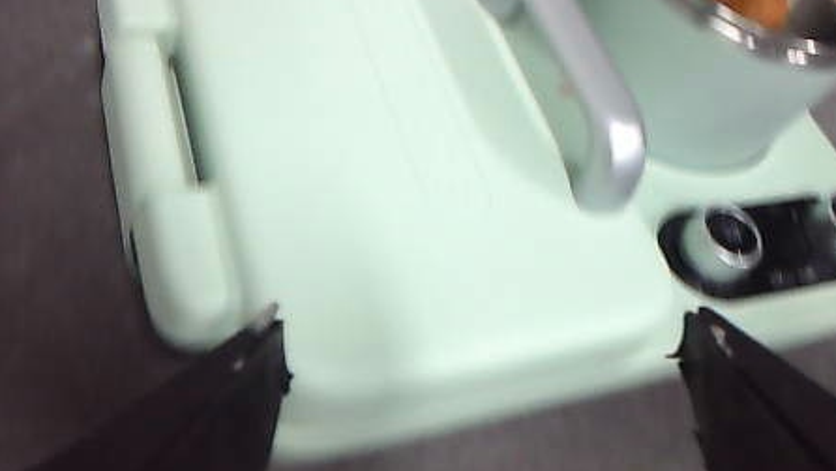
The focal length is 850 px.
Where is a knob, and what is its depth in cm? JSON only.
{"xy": [722, 237], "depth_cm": 38.2}
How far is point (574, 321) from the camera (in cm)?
30.6
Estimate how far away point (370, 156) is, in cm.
31.9
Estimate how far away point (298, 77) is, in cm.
33.2
